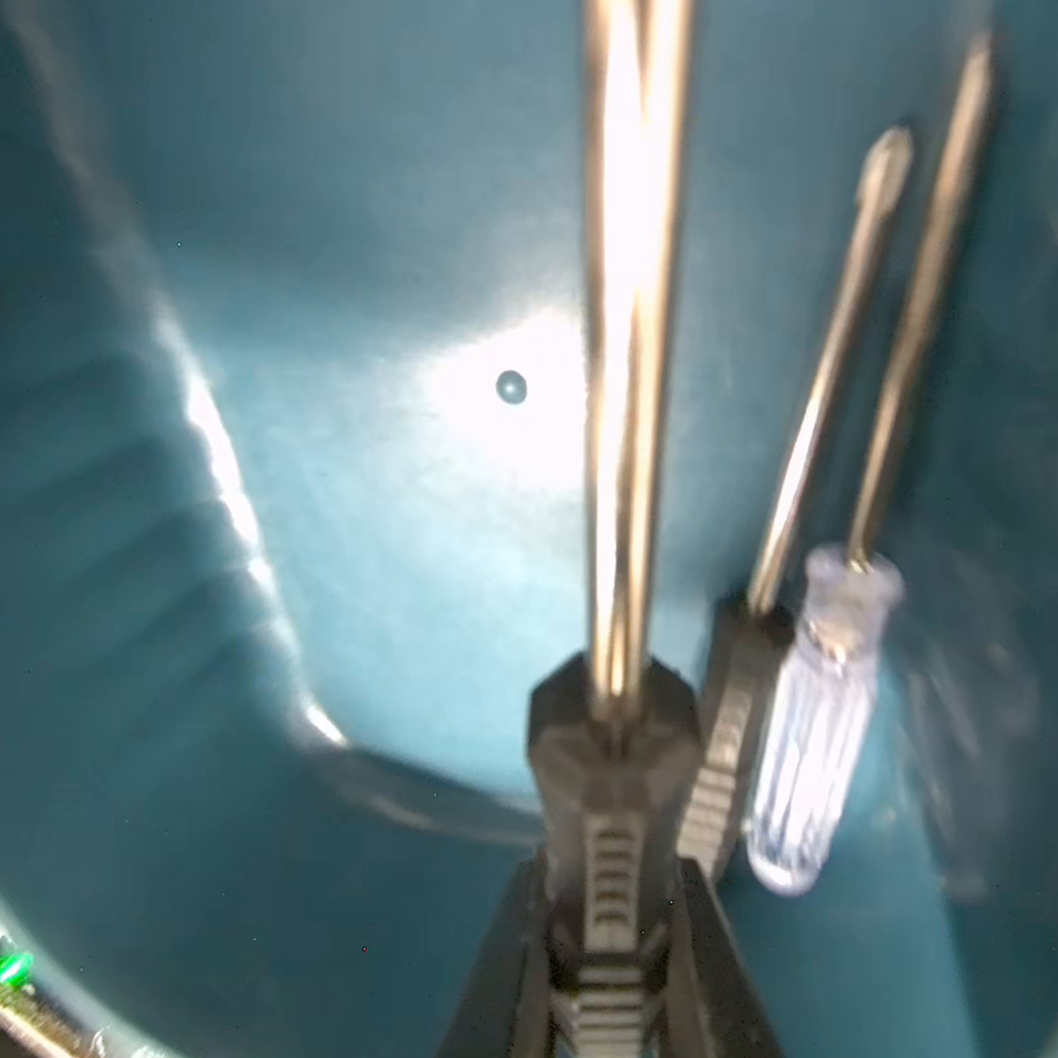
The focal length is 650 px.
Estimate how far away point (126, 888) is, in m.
0.124
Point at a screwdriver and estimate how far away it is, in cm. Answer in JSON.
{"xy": [832, 663], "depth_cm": 12.2}
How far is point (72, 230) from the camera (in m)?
0.096
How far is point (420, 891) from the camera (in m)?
0.150
